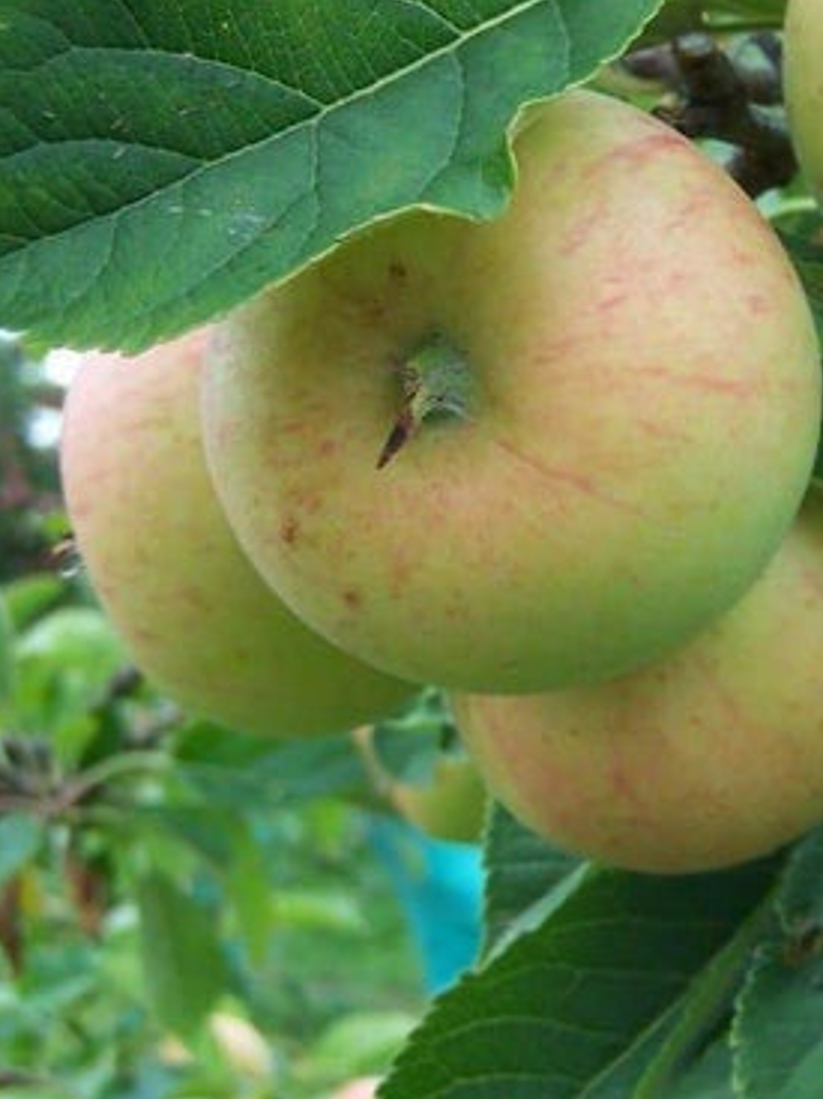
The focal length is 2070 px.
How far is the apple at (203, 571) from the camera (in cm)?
27.8
